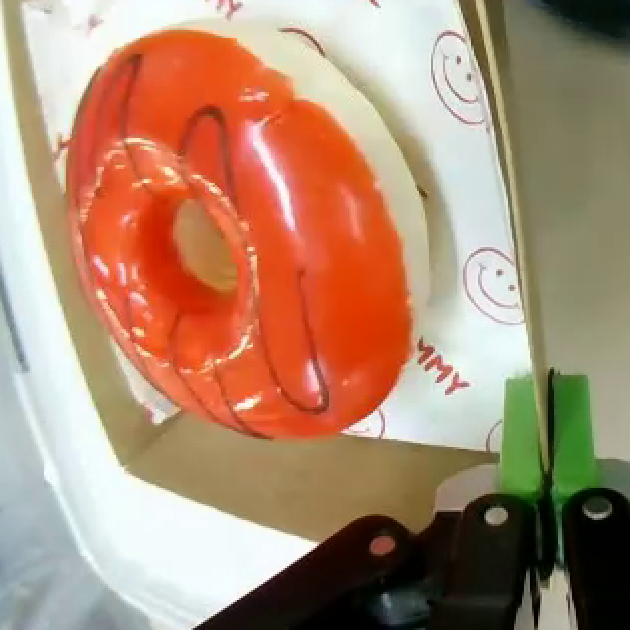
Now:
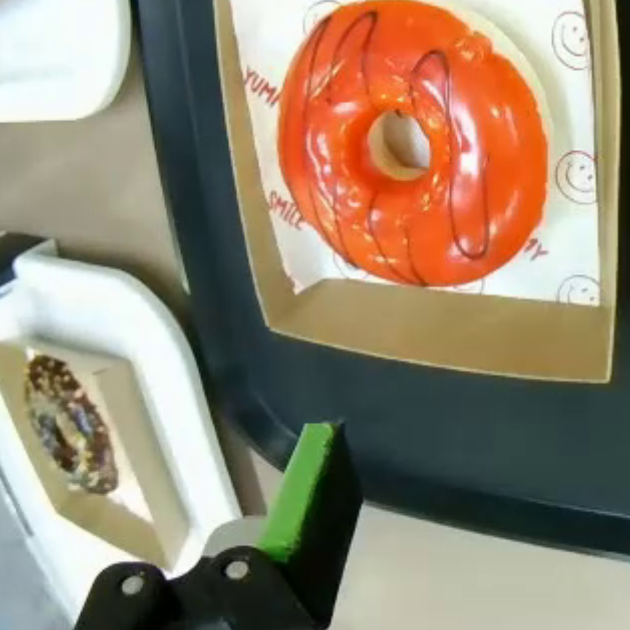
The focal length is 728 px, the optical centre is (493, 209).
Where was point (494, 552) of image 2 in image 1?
out of view
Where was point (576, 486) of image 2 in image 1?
out of view
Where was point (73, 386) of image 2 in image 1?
out of view
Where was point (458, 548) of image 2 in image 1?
out of view
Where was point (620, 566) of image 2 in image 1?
out of view
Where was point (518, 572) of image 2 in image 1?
out of view
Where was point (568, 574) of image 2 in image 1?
out of view
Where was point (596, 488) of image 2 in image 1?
out of view
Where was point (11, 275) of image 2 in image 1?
out of view
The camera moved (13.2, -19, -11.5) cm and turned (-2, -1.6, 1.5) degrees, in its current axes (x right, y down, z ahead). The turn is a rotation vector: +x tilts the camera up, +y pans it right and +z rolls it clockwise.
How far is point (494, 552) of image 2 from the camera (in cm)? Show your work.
Match in image 1: out of view, so can't triangulate
Depth by eye ~ 30.6 cm
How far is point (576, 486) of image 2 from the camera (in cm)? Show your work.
Match in image 1: out of view, so can't triangulate
Depth by eye ~ 27.8 cm
